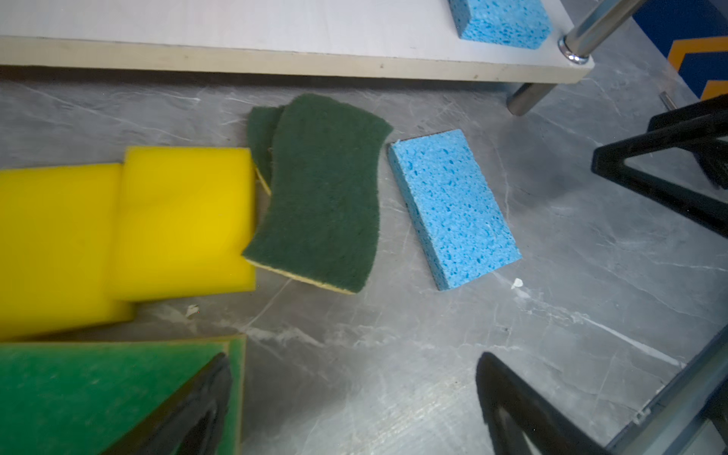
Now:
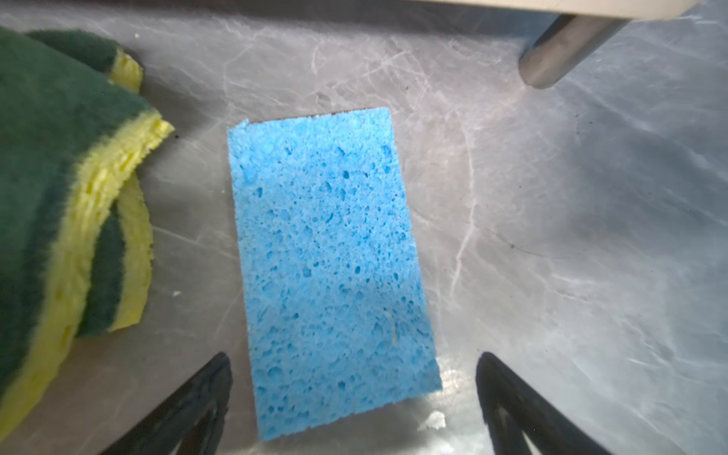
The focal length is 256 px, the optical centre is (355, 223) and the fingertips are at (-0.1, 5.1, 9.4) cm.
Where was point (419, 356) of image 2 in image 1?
[508, 243]
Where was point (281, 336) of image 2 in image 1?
[445, 239]
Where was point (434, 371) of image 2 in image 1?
[516, 251]
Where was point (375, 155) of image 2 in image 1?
[461, 152]
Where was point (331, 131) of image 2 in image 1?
[439, 141]
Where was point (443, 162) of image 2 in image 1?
[486, 155]
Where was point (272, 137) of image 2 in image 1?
[413, 147]
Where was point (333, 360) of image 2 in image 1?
[471, 249]
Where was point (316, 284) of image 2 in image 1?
[453, 214]
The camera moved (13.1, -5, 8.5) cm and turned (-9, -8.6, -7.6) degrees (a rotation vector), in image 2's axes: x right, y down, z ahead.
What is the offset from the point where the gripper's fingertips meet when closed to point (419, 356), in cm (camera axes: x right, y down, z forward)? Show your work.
In image 1: (508, 243)
Lens distortion: small
Corrected for the turn = (508, 243) rotated by (9, 8.6, 7.6) degrees = (563, 228)
Shift in x = 563 - 419 = 144 px
Pixels from centre = 563 - 355 = 208 px
Depth = (focal length · move right - pixels from centre · move ahead) / shift = (256 · 13.1 - 208 · 8.5) / 144 = (3353.6 - 1768) / 144 = 1585.6 / 144 = 11.0 cm
Right of the camera ≈ 2.8 cm
Down from the camera ≈ 5.4 cm
Offset = (right, down, depth) - fingertips = (2.8, 5.4, 11.0) - (-0.1, 5.1, 9.4) = (2.9, 0.3, 1.6) cm
Would the fingertips close on that exact spot? maybe
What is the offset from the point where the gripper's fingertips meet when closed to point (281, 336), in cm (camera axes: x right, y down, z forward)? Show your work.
In image 1: (445, 239)
Lens distortion: small
Corrected for the turn = (445, 239) rotated by (9, 8.6, 7.6) degrees = (490, 214)
Shift in x = 490 - 281 = 209 px
Pixels from centre = 490 - 355 = 135 px
Depth = (focal length · move right - pixels from centre · move ahead) / shift = (256 · 13.1 - 135 · 8.5) / 209 = (3353.6 - 1147.5) / 209 = 2206.1 / 209 = 10.6 cm
Right of the camera ≈ -3.0 cm
Down from the camera ≈ 4.3 cm
Offset = (right, down, depth) - fingertips = (-3.0, 4.3, 10.6) - (-0.1, 5.1, 9.4) = (-2.9, -0.8, 1.2) cm
Would the fingertips close on that exact spot? maybe
